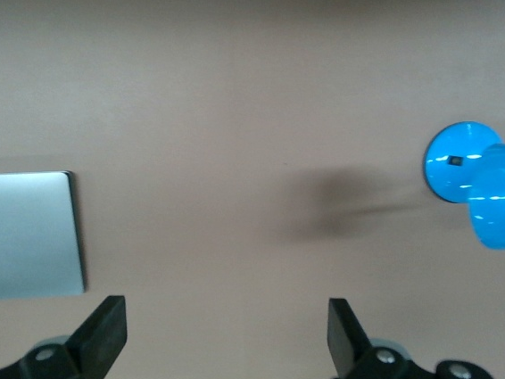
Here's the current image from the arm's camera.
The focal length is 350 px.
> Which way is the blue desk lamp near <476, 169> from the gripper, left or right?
Looks like right.
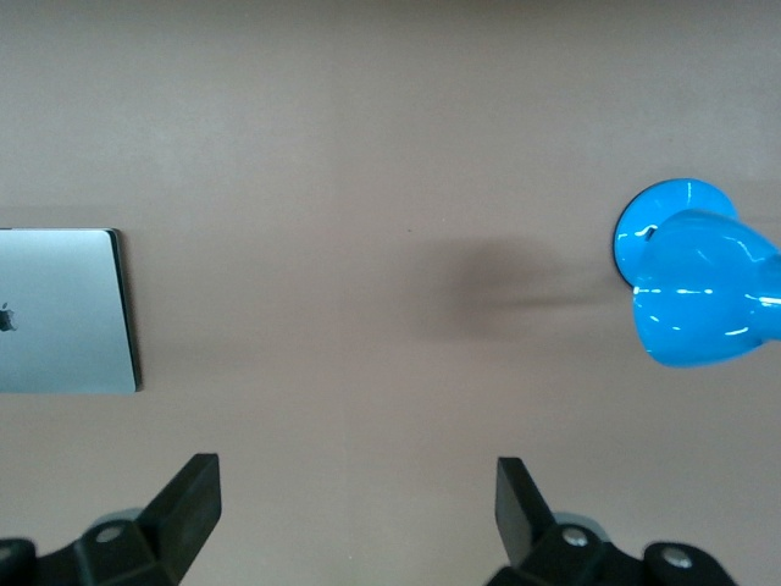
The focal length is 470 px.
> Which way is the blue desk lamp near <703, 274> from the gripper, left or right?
Looks like right.
